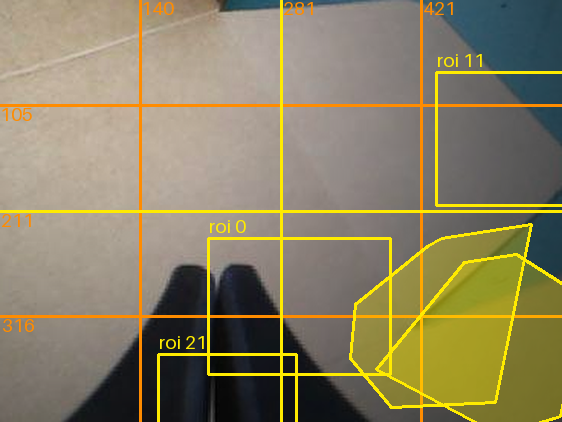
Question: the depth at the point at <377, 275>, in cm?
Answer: Approx. 29.0 cm

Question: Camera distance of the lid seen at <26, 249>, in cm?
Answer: Approx. 28.8 cm

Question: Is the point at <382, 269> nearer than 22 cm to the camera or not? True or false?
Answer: False

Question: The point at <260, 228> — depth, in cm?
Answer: Approx. 29.9 cm

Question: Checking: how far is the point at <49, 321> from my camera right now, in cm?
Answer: Approx. 27.2 cm

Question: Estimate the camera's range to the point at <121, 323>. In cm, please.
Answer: Approx. 27.4 cm

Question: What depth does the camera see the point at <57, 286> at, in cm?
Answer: Approx. 28.0 cm

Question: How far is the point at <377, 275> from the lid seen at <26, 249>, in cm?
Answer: Approx. 13.4 cm

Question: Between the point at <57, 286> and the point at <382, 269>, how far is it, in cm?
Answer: Approx. 12.1 cm

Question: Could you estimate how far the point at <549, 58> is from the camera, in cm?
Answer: Approx. 36.1 cm

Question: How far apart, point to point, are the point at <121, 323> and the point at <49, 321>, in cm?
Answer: Approx. 2.6 cm

